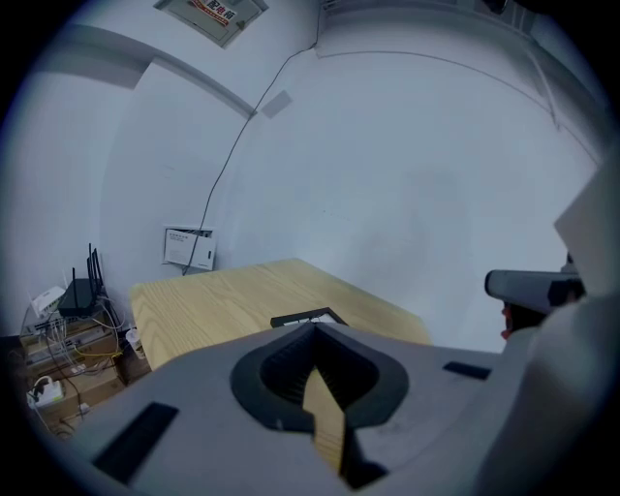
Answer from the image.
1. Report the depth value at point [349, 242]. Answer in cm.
58.3 centimeters
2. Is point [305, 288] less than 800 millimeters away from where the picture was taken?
Yes
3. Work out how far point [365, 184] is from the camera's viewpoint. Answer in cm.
54.1 centimeters
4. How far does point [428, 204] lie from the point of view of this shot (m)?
0.443 meters
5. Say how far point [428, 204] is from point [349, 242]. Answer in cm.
34.1 centimeters
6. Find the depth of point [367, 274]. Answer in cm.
55.5 centimeters
